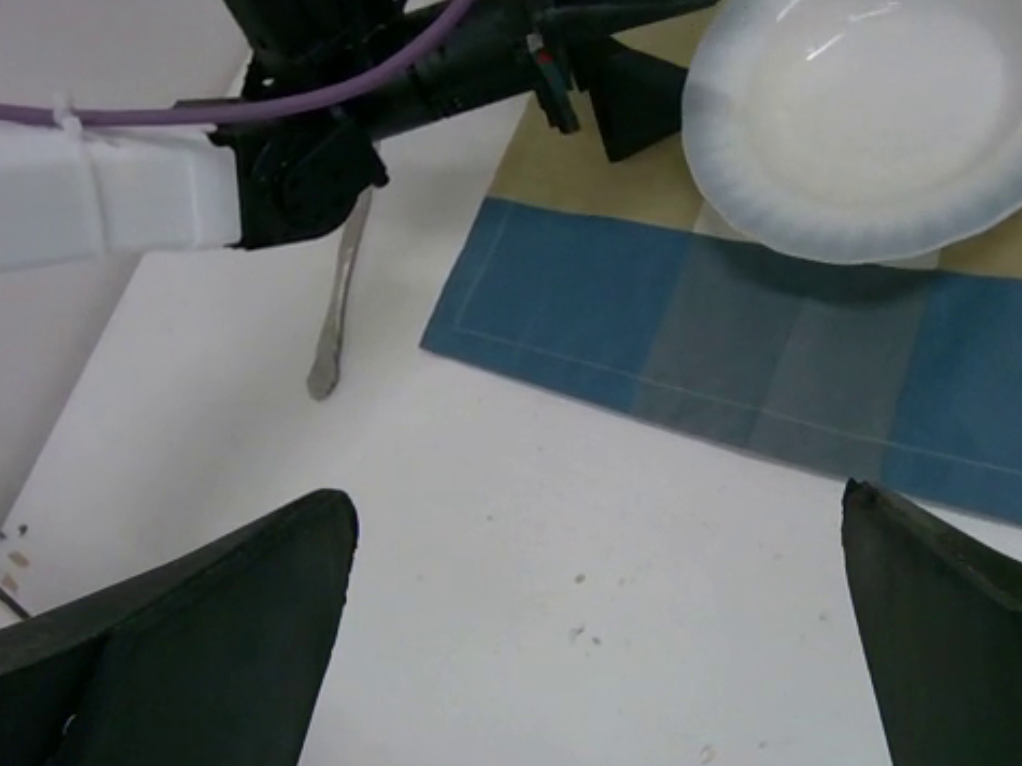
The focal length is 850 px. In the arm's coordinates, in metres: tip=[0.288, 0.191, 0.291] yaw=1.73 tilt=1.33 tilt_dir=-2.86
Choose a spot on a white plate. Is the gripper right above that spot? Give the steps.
White plate: pixel (906, 74)
Going straight down, the gripper lands at: (886, 665)
Gap right in the picture ≈ 0.053 m
Gap up in the picture ≈ 0.288 m
Picture right, in the arm's axes = (cos(yaw), sin(yaw)) = (cos(1.73), sin(1.73)) = (-0.159, 0.987)
Picture up, in the arm's axes = (-sin(yaw), cos(yaw)) = (-0.987, -0.159)
Move = gap right × picture right + gap up × picture up = 0.053 × (-0.159, 0.987) + 0.288 × (-0.987, -0.159) = (-0.293, 0.007) m
Goal = tip + move = (0.288, 0.191) + (-0.293, 0.007) = (-0.005, 0.198) m
Distance to move = √((-0.293)² + 0.007²) = 0.293 m
Lined up (within 0.02 m)? 0.293 ≥ 0.02, so no
